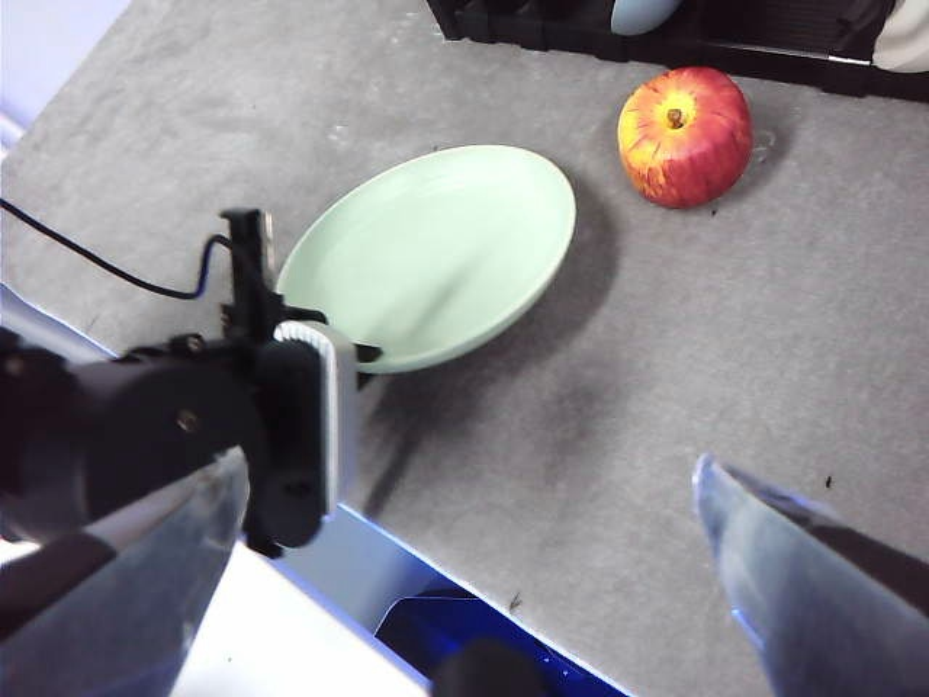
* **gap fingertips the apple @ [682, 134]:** 27.3 centimeters
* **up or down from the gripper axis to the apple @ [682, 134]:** up
